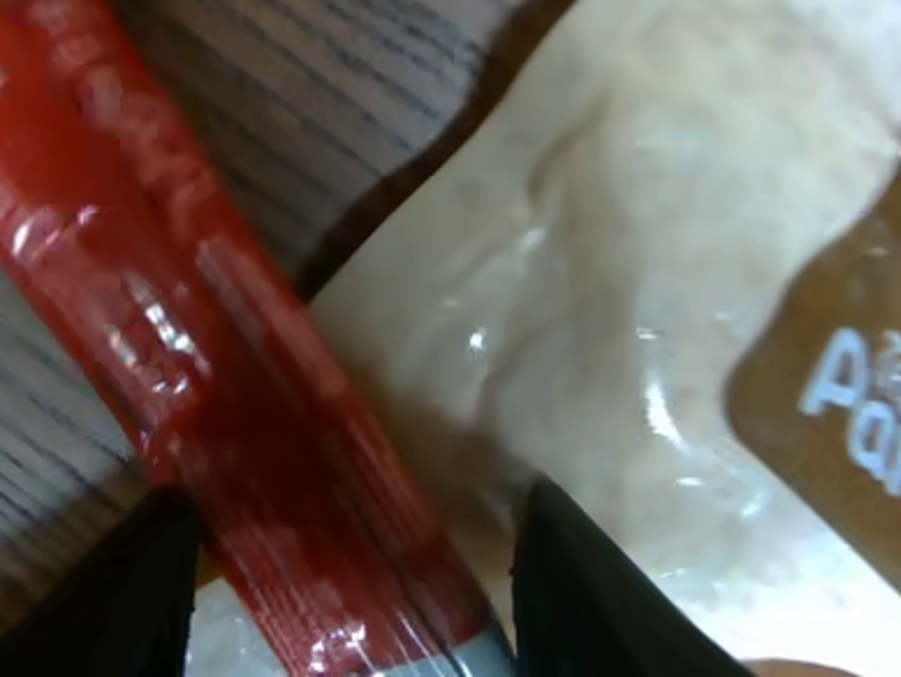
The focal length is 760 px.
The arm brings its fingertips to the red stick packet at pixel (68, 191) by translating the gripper 29 mm to the left, 43 mm up and 6 mm forward.
